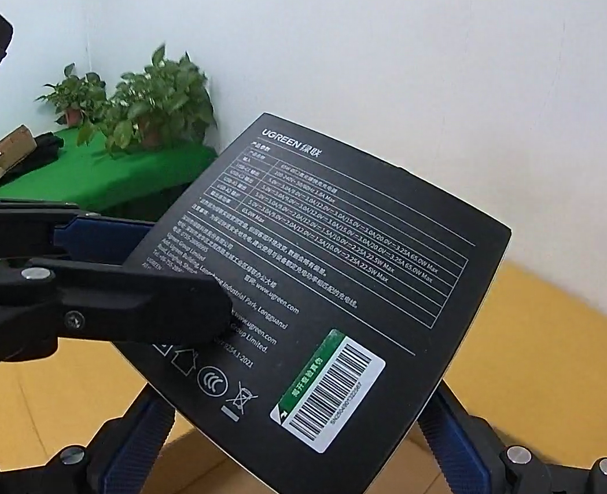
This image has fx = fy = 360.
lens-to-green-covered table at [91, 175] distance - 38.4 inches.
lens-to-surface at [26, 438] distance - 10.9 inches.
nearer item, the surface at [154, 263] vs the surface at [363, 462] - The surface at [363, 462].
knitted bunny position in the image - No knitted bunny in this image.
